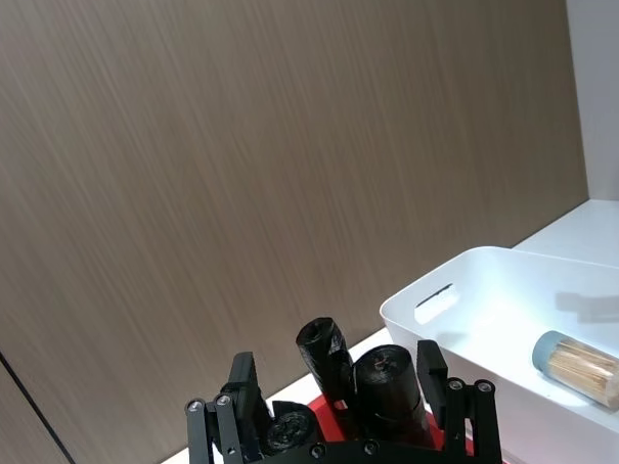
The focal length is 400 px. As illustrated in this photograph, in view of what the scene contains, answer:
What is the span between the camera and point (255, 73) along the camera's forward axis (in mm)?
516

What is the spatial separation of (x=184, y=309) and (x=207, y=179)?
6.66 inches

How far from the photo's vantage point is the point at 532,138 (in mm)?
730

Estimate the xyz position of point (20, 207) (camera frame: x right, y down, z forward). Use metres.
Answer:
(-0.312, -0.026, 0.438)

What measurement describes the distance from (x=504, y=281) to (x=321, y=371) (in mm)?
294

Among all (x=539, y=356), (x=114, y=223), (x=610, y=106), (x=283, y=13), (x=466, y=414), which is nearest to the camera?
(x=466, y=414)

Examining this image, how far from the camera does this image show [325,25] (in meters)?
0.54

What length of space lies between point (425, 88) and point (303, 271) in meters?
0.34

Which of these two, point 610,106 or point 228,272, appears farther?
point 610,106

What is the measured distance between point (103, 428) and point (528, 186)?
0.78m

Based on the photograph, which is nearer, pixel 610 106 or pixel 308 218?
pixel 308 218

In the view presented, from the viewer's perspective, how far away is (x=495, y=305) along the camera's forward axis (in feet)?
1.80

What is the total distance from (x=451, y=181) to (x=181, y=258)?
444 mm

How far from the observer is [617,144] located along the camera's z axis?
0.73 metres

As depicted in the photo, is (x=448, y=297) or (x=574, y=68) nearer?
(x=448, y=297)

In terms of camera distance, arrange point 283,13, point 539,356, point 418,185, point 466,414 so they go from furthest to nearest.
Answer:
point 418,185, point 283,13, point 539,356, point 466,414

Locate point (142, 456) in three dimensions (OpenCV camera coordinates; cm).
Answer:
(-21.5, 29.0, 52.6)

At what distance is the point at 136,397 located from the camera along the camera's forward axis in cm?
51.2

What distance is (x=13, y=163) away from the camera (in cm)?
43.0

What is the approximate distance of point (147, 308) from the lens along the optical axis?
50.4cm

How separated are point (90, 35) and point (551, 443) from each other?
58.8 cm

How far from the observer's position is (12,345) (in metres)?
0.45

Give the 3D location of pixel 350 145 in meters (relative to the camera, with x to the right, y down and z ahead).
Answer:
(0.060, -0.126, 0.585)
